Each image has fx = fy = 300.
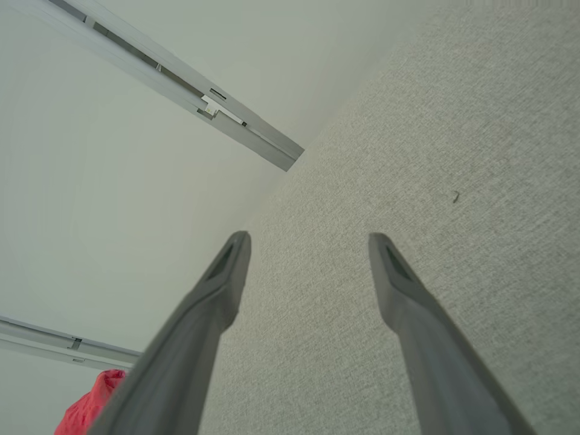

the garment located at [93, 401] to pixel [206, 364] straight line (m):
0.49
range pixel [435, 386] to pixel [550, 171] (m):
0.14
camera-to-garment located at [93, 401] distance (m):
0.42
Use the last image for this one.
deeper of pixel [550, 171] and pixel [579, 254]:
pixel [550, 171]
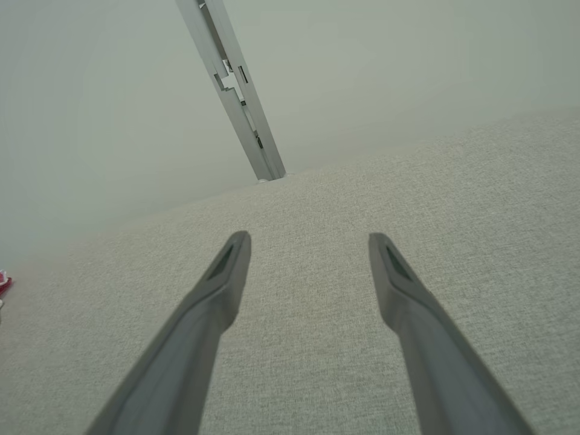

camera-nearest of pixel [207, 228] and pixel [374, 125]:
pixel [207, 228]
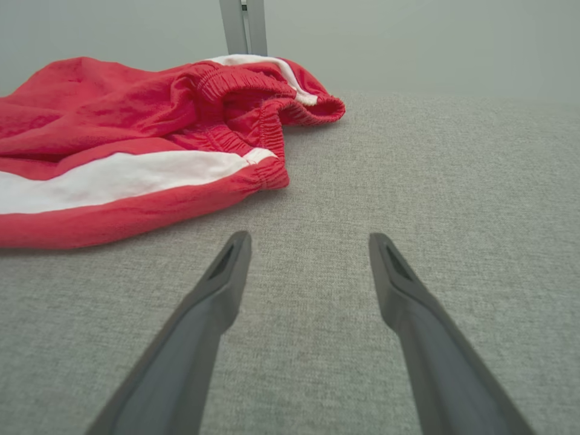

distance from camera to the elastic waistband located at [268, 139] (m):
0.20
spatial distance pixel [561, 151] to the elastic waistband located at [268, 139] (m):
0.22
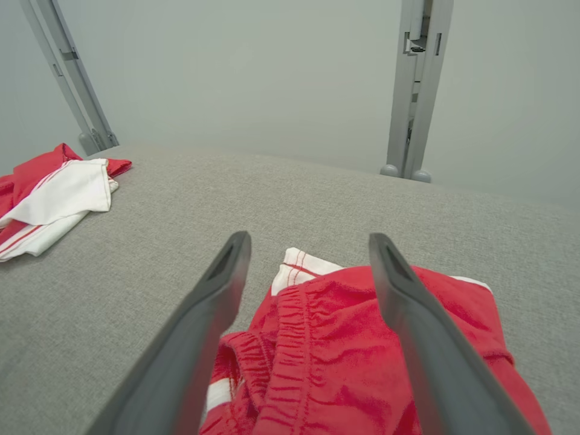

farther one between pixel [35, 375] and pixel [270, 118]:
pixel [270, 118]
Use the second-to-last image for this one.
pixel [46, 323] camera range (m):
0.13
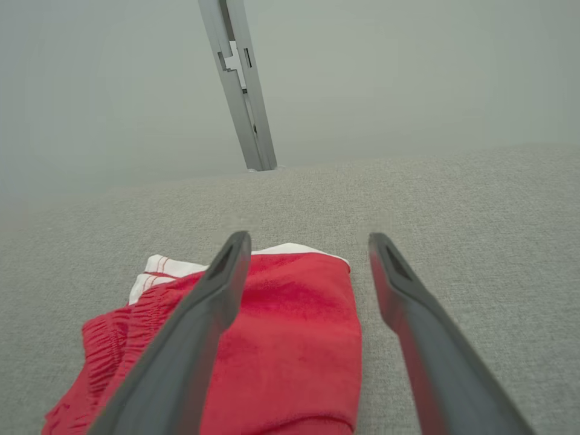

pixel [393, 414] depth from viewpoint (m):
0.15
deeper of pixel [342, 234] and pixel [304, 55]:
pixel [304, 55]
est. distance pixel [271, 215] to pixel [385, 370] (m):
0.18
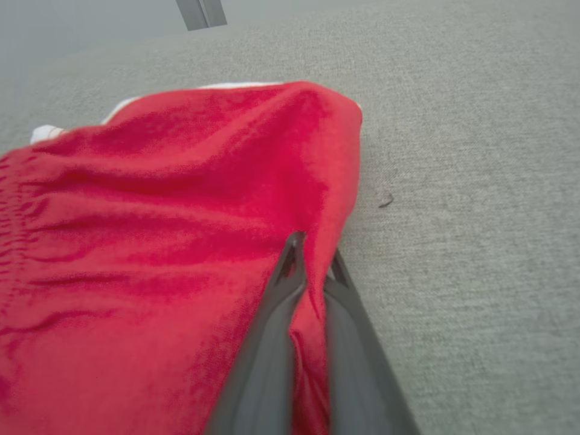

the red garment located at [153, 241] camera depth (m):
0.12
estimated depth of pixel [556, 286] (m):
0.09
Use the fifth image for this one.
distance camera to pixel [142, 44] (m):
0.60
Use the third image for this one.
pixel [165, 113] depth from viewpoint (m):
0.20
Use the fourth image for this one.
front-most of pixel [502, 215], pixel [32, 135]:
pixel [502, 215]
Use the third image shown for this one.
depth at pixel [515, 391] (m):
0.11
